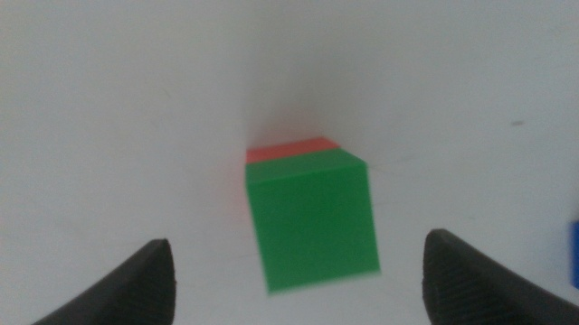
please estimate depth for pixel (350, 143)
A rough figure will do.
240 mm
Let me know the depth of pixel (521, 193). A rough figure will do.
257 mm
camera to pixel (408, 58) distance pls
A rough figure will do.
234 mm
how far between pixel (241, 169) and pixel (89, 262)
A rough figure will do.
102 mm
